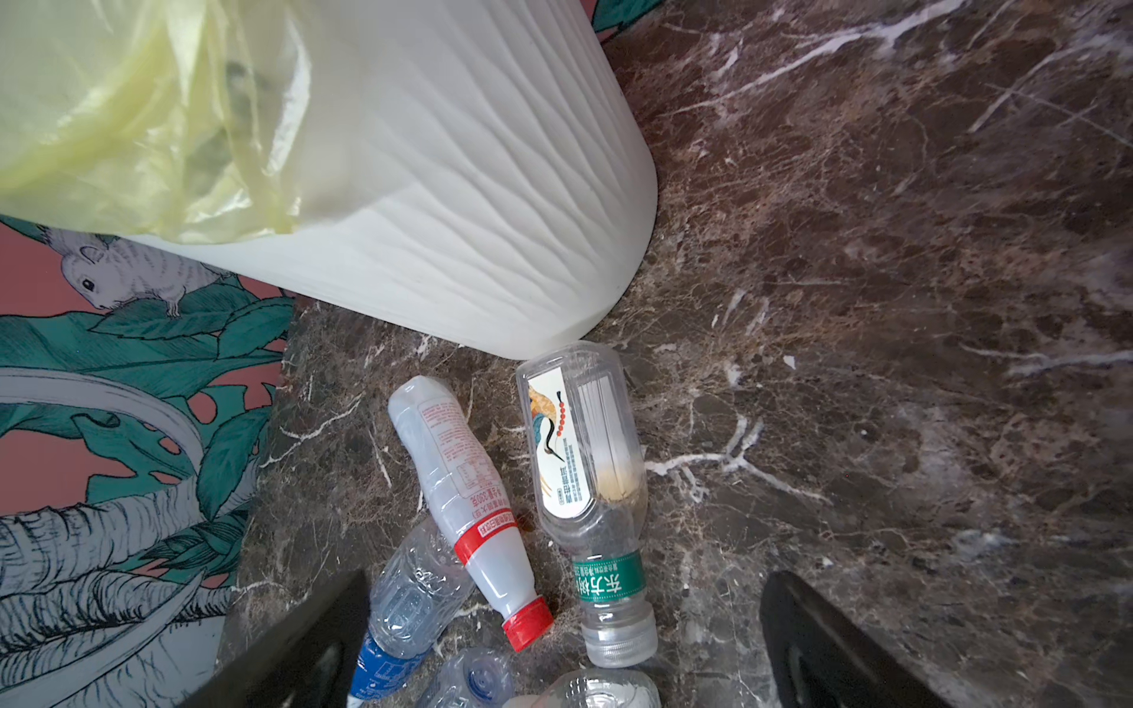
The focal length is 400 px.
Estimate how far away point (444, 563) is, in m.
0.270
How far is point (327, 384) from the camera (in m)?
0.547
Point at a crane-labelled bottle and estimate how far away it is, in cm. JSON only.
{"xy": [565, 441], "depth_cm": 22.2}
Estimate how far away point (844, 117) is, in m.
0.238
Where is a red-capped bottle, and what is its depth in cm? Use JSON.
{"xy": [465, 502], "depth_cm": 27.4}
